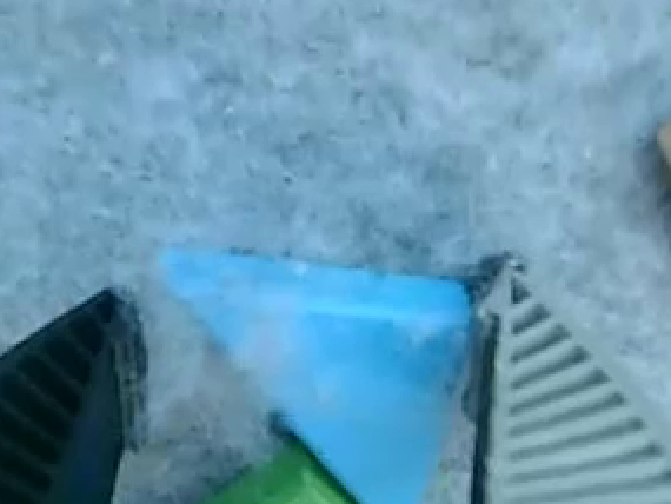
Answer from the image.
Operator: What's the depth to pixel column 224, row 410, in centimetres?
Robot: Its depth is about 12.7 centimetres.
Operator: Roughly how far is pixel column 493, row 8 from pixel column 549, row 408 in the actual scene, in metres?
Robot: They're about 0.038 metres apart.
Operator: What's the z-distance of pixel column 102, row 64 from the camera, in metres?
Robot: Maybe 0.103 metres.
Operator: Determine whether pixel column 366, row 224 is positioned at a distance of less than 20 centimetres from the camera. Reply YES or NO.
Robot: YES
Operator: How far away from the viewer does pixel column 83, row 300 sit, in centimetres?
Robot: Depth: 11.7 centimetres.
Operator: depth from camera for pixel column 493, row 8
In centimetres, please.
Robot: Pixel column 493, row 8 sits about 10.4 centimetres away.
